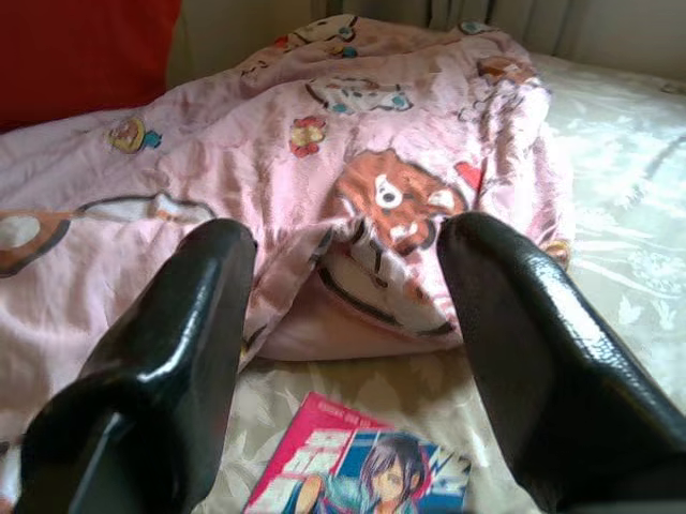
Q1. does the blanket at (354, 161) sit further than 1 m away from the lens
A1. No.

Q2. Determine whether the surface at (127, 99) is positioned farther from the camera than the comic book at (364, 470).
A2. Yes.

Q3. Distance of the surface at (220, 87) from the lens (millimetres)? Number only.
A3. 789

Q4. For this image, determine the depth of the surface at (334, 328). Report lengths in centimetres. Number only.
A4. 40.8

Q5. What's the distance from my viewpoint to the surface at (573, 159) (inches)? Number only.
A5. 29.7

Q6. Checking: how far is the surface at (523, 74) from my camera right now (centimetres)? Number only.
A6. 90.2

